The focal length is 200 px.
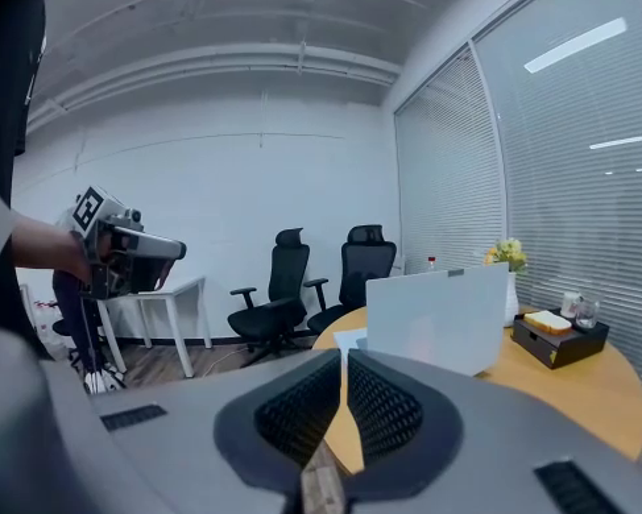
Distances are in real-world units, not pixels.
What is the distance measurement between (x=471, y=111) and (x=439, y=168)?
0.466 meters

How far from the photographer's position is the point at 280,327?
1.436m

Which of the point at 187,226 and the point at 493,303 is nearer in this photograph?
the point at 493,303

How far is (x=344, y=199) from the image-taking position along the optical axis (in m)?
2.009

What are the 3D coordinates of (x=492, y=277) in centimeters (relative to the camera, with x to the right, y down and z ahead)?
(31.4, 4.0, 28.7)

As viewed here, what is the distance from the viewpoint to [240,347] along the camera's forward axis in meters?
1.908

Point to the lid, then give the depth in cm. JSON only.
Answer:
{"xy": [438, 315], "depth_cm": 26.9}

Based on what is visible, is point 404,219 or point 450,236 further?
point 404,219

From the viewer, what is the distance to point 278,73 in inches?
70.08

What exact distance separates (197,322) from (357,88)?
3189mm

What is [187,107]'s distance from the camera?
5.536ft

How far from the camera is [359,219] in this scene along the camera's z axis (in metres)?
2.043

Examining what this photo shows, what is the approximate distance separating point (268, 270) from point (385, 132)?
197.7cm

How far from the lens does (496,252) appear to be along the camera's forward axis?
20.69 inches

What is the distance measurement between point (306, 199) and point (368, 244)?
0.791 m

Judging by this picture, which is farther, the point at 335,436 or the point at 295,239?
the point at 295,239

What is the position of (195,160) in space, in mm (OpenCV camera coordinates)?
(-1303, -968, 1778)

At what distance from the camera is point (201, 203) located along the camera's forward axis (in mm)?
1829
